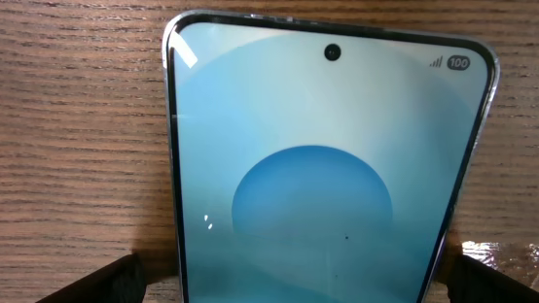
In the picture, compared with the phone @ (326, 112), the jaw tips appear lower.
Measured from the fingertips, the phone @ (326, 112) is 5cm away.
